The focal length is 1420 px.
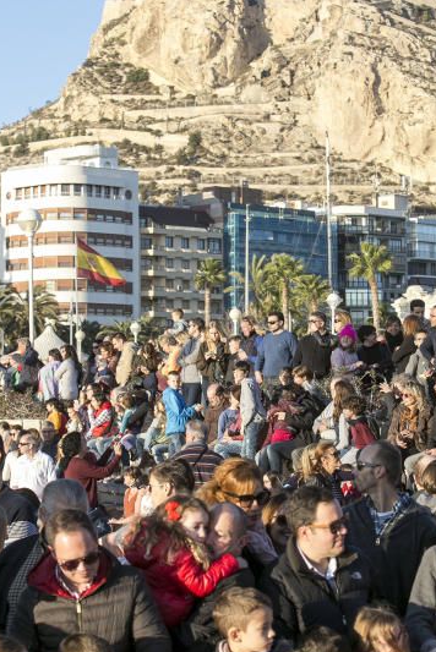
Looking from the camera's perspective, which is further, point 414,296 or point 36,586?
point 414,296

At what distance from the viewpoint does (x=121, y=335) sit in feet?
70.1

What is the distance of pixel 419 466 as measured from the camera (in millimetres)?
8429

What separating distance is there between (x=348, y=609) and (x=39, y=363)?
55.0ft

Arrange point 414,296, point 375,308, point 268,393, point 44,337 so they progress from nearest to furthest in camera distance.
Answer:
point 268,393
point 44,337
point 414,296
point 375,308

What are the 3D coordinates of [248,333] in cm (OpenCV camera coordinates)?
(38, 9, 1820)

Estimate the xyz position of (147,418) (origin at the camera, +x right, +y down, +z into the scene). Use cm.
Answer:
(-90, 118, 1812)

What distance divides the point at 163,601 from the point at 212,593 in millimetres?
208

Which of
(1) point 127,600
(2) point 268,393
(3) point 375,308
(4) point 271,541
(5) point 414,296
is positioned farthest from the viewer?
(3) point 375,308

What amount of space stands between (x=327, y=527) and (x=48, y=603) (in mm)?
1263

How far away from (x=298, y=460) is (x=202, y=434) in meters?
2.76

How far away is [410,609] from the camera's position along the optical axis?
639 centimetres

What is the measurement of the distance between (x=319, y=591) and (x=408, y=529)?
0.97m

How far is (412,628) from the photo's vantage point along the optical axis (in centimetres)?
630

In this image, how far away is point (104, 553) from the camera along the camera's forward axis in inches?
228

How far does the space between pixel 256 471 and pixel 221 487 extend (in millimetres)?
189

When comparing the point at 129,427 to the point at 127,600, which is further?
the point at 129,427

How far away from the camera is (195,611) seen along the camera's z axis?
6.01 m

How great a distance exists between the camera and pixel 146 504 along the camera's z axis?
8.44 m

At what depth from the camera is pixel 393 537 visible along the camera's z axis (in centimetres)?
697

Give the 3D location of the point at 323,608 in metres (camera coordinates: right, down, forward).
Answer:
(0.46, 1.22, 6.14)

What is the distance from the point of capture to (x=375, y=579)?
6.74 meters

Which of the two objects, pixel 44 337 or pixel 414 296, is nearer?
pixel 44 337
